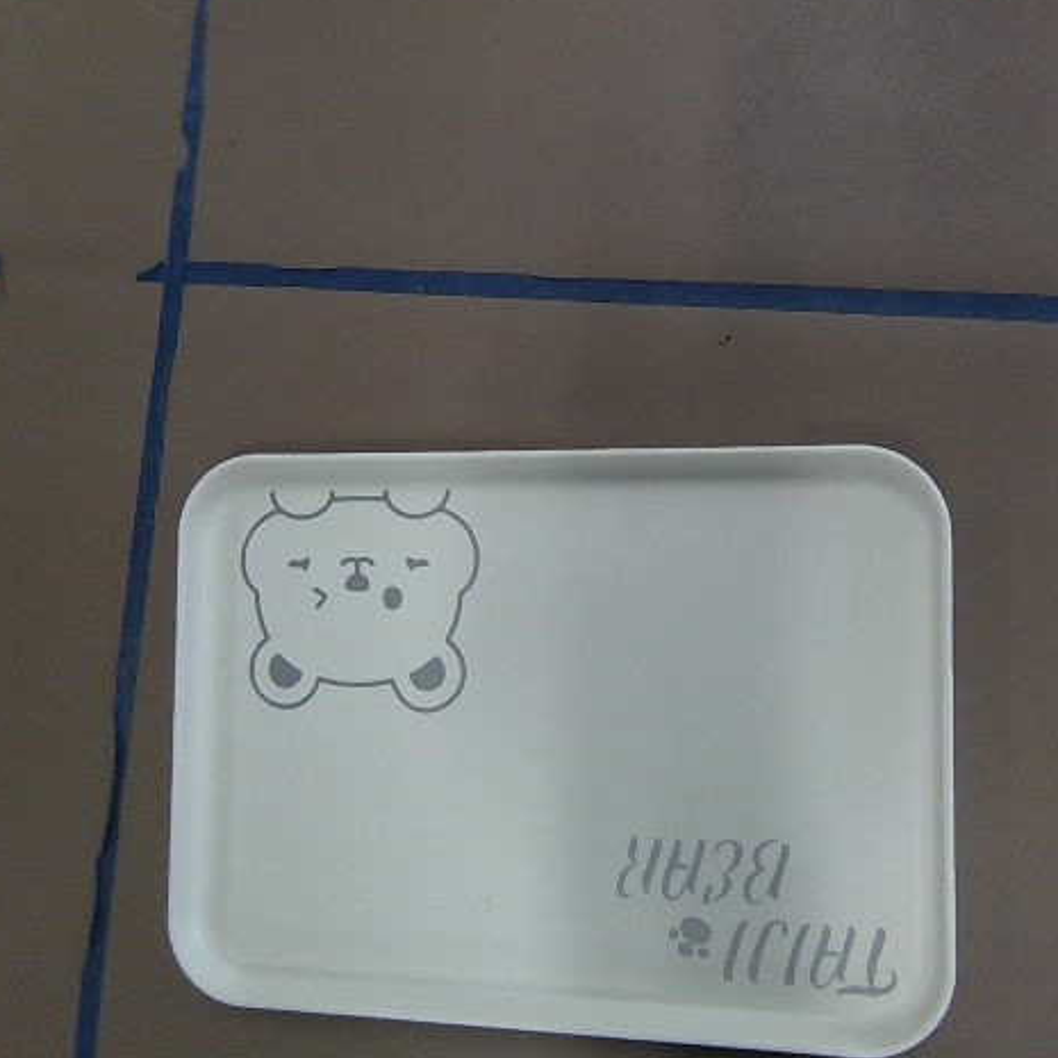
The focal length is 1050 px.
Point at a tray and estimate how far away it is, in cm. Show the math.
Location: (565, 740)
Opposite edges: (176, 751), (949, 751)
Size in pixels = 949 − 176 = 773 px
True size ≈ 31.2 cm
Distance from the camera = focal length × true size / size in pixels = 1050 × 31.2 / 773 = 42.4 cm
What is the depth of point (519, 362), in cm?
43.0
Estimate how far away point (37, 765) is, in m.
0.458
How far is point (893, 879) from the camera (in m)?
0.391
